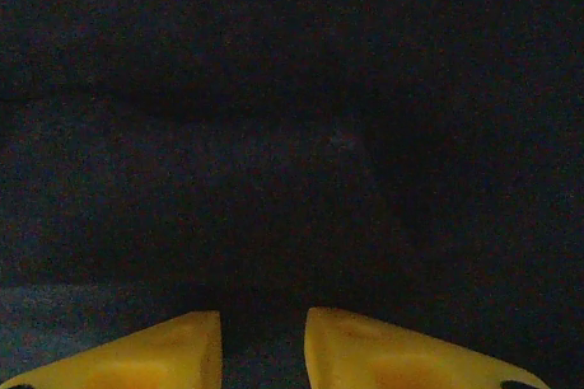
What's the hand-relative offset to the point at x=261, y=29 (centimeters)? 0.1 cm to the left, then 5.6 cm up, then 0.3 cm forward
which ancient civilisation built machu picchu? the inca
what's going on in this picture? two yellow gripper fingers point at a dark, dimly lit surface that looks like creased fabric.
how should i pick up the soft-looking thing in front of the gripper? pinch a raised fold gently
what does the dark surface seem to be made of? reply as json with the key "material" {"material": "fabric"}
